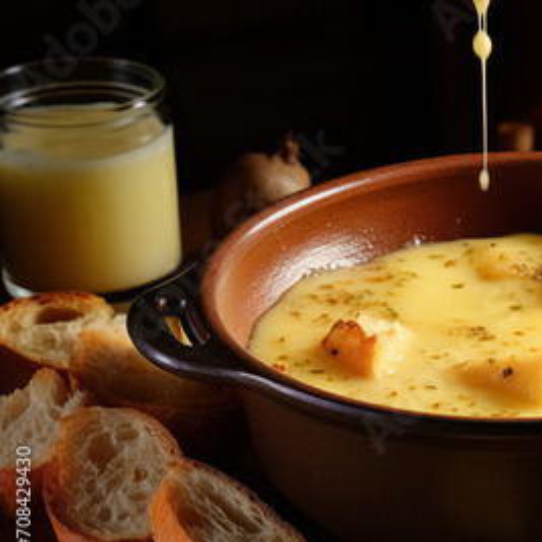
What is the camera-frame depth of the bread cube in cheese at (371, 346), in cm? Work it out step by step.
Opposite edges: (320, 344), (410, 344)
Actual span across the view ≈ 3.1 cm
Span in the image = 410 - 320 = 90 px
Focal length ≈ 2320 px
Distance from the camera = focal length · actual span / span in the image = 2320 · 3.1 / 90 = 79.9 cm
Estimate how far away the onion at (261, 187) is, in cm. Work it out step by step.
Opposite edges: (211, 229), (309, 172)
Actual span across the view ≈ 4.9 cm
Span in the image = √((309 - 211)² + (229 - 172)²) = 113 px
Distance from the camera = focal length · actual span / span in the image = 2320 · 4.9 / 113 = 100.6 cm
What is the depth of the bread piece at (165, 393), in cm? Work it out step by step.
Opposite edges: (74, 345), (237, 441)
Actual span across the view ≈ 6.8 cm
Span in the image = √((237 - 74)² + (441 - 345)²) = 189 px
Distance from the camera = focal length · actual span / span in the image = 2320 · 6.8 / 189 = 83.5 cm
